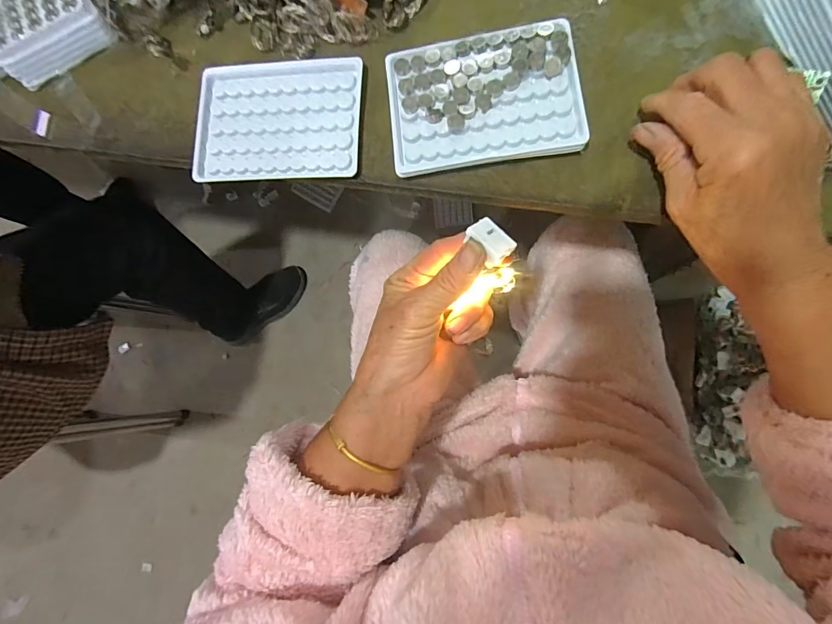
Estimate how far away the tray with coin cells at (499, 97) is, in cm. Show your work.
Edges: (389, 114), (580, 82)
True size ≈ 13.7 cm
Apparent size = √((580 − 389)² + (114 − 82)²) = 194 px
Focal length ≈ 420 px
Distance from the camera = focal length × true size ÷ apparent size = 420 × 13.7 ÷ 194 = 29.7 cm
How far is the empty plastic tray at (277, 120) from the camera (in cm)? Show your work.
Edges: (196, 120), (360, 120)
True size ≈ 12.6 cm
Apparent size = 360 − 196 = 164 px
Distance from the camera = focal length × true size ÷ apparent size = 420 × 12.6 ÷ 164 = 32.3 cm
